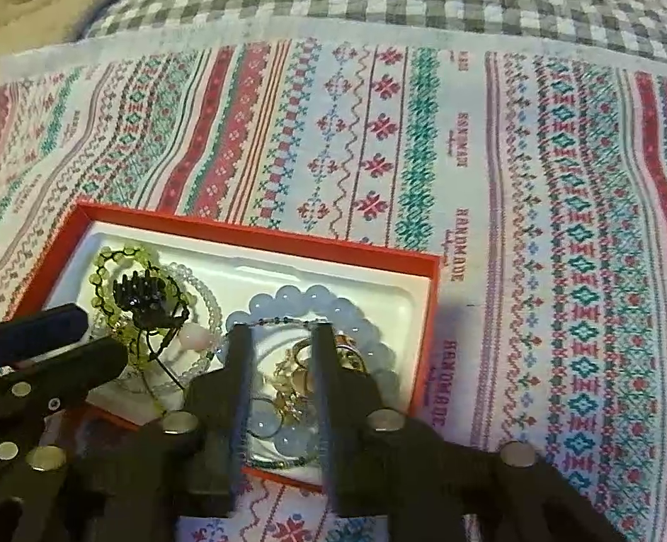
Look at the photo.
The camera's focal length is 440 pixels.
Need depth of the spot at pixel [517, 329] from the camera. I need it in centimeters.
20.5 centimeters.

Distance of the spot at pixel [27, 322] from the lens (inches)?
5.3 inches.

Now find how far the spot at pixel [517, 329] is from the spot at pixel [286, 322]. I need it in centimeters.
11.5 centimeters.

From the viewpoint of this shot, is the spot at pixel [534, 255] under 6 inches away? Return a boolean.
False

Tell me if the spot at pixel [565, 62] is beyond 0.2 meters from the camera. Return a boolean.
True

